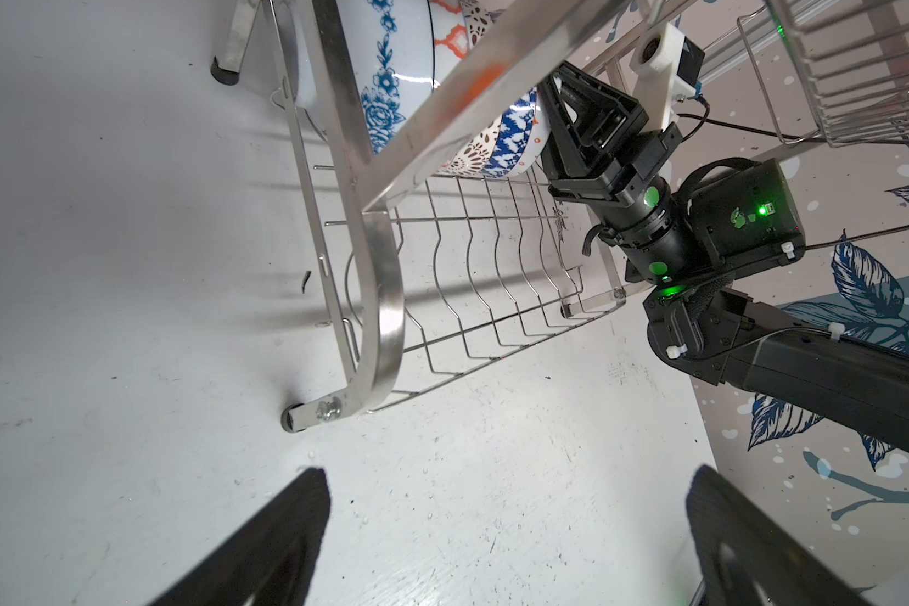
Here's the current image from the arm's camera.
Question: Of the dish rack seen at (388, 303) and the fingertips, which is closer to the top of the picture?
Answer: The dish rack seen at (388, 303).

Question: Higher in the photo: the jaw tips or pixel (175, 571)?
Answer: The jaw tips.

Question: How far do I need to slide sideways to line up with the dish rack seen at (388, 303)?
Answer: Left: 4.3 cm.

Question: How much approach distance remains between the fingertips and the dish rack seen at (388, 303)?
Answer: Approximately 5.9 cm.

